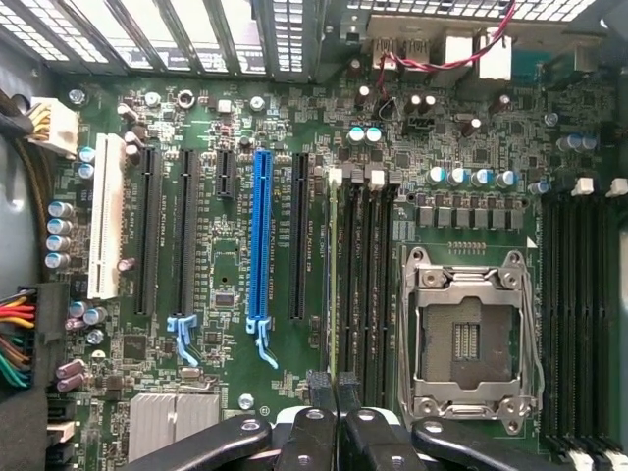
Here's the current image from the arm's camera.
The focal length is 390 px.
Query: Checking: how far is the CPU socket at (469, 339) from my camera right now, in inches? Round it. Answer in JSON.
Result: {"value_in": 8}
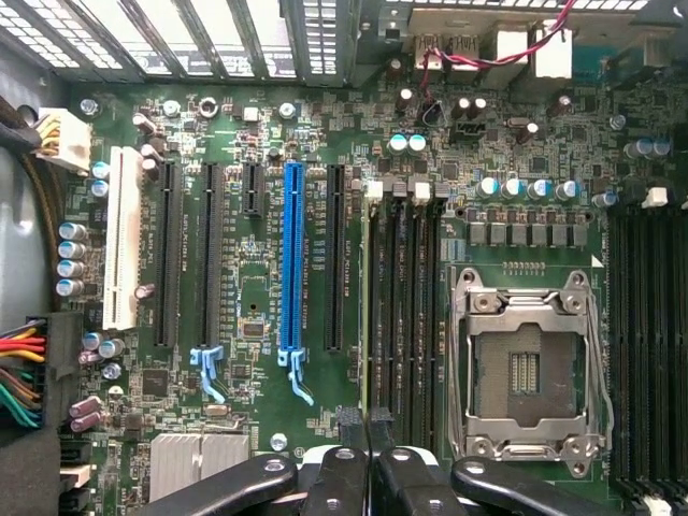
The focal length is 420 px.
Query: Checking: how far is the bare CPU socket at (527, 367) from my camera right now, in inches? Round it. Answer in JSON.
Result: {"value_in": 8}
